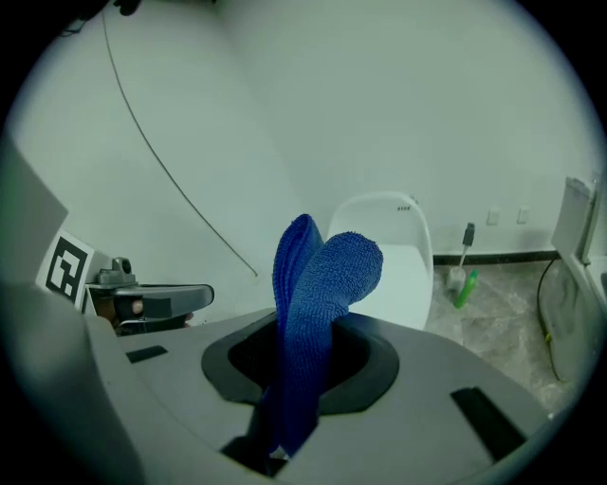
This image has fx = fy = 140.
Need to know the nearer one: the spot located at column 402, row 260 or the spot at pixel column 231, row 160.
Answer: The spot located at column 402, row 260
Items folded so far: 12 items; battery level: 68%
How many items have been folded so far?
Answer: 12 items
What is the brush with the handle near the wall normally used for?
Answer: It is normally used for scrubbing or sweeping things clean.
Distance from camera: which is greater, the spot at pixel column 347, row 293 or the spot at pixel column 177, row 209?
Answer: The spot at pixel column 177, row 209
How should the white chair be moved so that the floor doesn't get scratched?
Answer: Lift it, don't drag it
Tell me how far into the scene the cloth located at column 318, row 284 sits, measured from the camera. Round it.
Answer: 3 in
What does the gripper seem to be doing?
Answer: It seems to be holding up a folded blue cloth.
